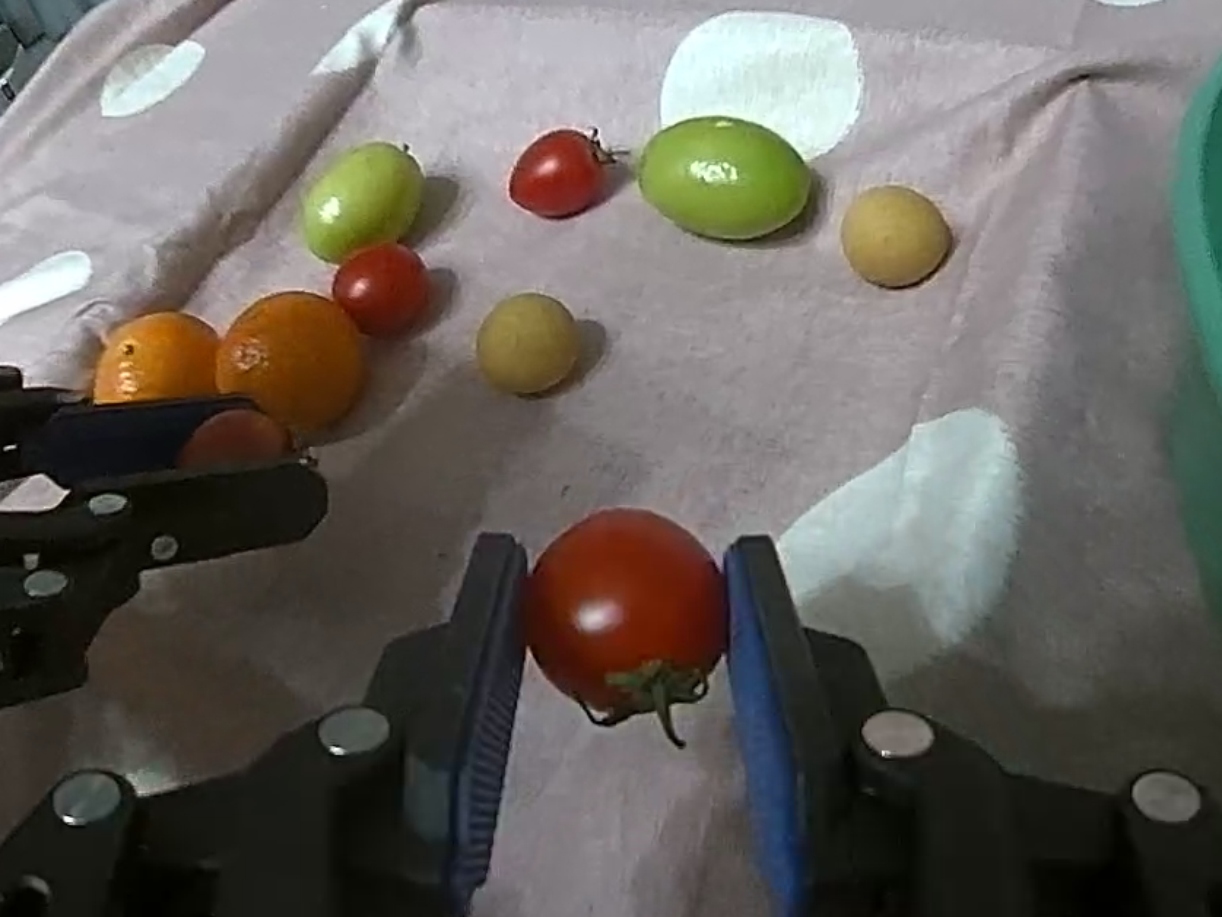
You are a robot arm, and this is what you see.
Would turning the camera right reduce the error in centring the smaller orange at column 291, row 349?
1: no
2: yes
1: no

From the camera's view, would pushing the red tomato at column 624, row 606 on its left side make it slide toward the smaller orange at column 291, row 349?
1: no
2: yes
1: no

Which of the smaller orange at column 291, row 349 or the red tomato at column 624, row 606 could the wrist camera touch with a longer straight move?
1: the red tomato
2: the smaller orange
2: the smaller orange

